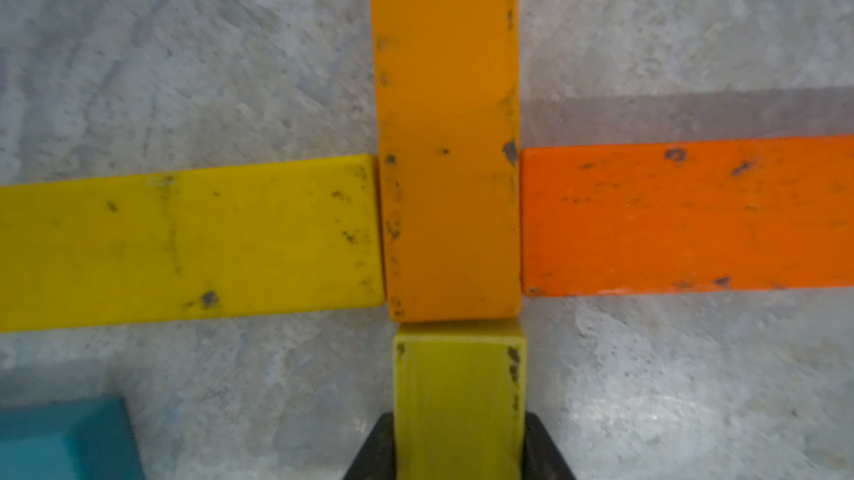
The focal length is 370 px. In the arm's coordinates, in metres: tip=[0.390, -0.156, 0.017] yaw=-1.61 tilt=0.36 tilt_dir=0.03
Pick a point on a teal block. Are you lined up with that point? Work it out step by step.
Teal block: at (20, 466)
Spot straight below the gripper: (460, 426)
Error right in the image ≈ -0.098 m
Error up in the image ≈ -0.001 m
Image right, in the arm's axes = (cos(yaw), sin(yaw)) = (cos(-1.61), sin(-1.61)) = (-0.039, -0.999)
Image up, in the arm's axes = (-sin(yaw), cos(yaw)) = (0.999, -0.039)
Move = error right × image right + error up × image up = -0.098 × (-0.039, -0.999) + (-0.001) × (0.999, -0.039) = (0.003, 0.098) m
New position = tip + move = (0.390, -0.156) + (0.003, 0.098) = (0.393, -0.058) m
Distance to move = √(0.003² + 0.098²) = 0.098 m
Lined up (within 0.02 m)? 0.098 ≥ 0.02, so no
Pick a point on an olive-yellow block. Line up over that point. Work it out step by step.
Olive-yellow block: at (455, 373)
Spot straight below the gripper: (460, 426)
Error right in the image ≈ -0.001 m
Error up in the image ≈ 0.022 m
Image right, in the arm's axes = (cos(yaw), sin(yaw)) = (cos(-1.61), sin(-1.61)) = (-0.039, -0.999)
Image up, in the arm's axes = (-sin(yaw), cos(yaw)) = (0.999, -0.039)
Move = error right × image right + error up × image up = -0.001 × (-0.039, -0.999) + 0.022 × (0.999, -0.039) = (0.022, 0.000) m
New position = tip + move = (0.390, -0.156) + (0.022, 0.000) = (0.412, -0.156) m
Distance to move = √(0.022² + 0.000²) = 0.022 m
Lined up before the move (within 0.02 m)? 0.022 ≥ 0.02, so no
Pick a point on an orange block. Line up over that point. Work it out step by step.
Orange block: at (742, 214)
Spot straight below the gripper: (460, 426)
Error right in the image ≈ 0.056 m
Error up in the image ≈ 0.053 m
Image right, in the arm's axes = (cos(yaw), sin(yaw)) = (cos(-1.61), sin(-1.61)) = (-0.039, -0.999)
Image up, in the arm's axes = (-sin(yaw), cos(yaw)) = (0.999, -0.039)
Move = error right × image right + error up × image up = 0.056 × (-0.039, -0.999) + 0.053 × (0.999, -0.039) = (0.051, -0.058) m
New position = tip + move = (0.390, -0.156) + (0.051, -0.058) = (0.441, -0.214) m
Distance to move = √(0.051² + (-0.058)²) = 0.077 m
Lined up before the move (within 0.02 m)? 0.077 ≥ 0.02, so no
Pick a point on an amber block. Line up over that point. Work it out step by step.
Amber block: at (444, 95)
Spot straight below the gripper: (460, 426)
Error right in the image ≈ -0.003 m
Error up in the image ≈ 0.074 m
Image right, in the arm's axes = (cos(yaw), sin(yaw)) = (cos(-1.61), sin(-1.61)) = (-0.039, -0.999)
Image up, in the arm's axes = (-sin(yaw), cos(yaw)) = (0.999, -0.039)
Move = error right × image right + error up × image up = -0.003 × (-0.039, -0.999) + 0.074 × (0.999, -0.039) = (0.074, 0.000) m
New position = tip + move = (0.390, -0.156) + (0.074, 0.000) = (0.464, -0.156) m
Distance to move = √(0.074² + 0.000²) = 0.074 m
Lined up before the move (within 0.02 m)? 0.074 ≥ 0.02, so no
